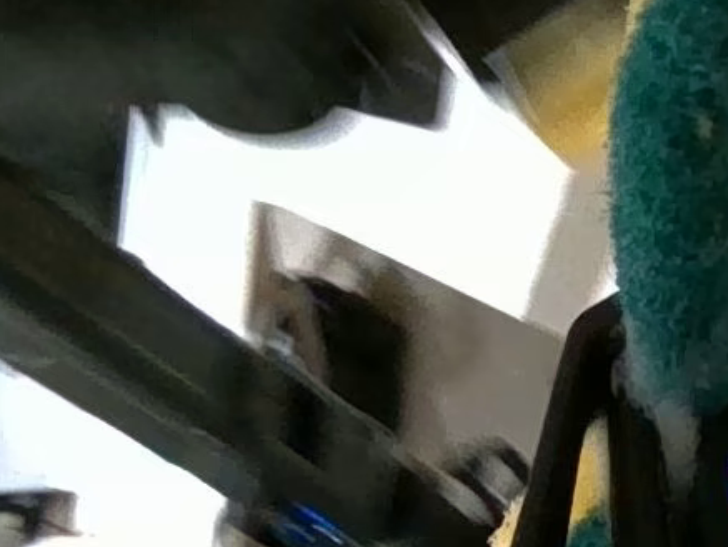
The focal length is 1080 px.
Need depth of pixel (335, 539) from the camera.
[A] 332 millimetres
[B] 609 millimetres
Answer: B
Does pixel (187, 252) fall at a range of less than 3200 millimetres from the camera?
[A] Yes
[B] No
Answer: A
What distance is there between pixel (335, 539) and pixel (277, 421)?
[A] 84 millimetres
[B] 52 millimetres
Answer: A
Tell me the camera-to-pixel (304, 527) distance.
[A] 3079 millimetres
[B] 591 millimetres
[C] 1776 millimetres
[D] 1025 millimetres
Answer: B
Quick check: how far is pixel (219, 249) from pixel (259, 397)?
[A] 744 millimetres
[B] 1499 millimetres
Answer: A
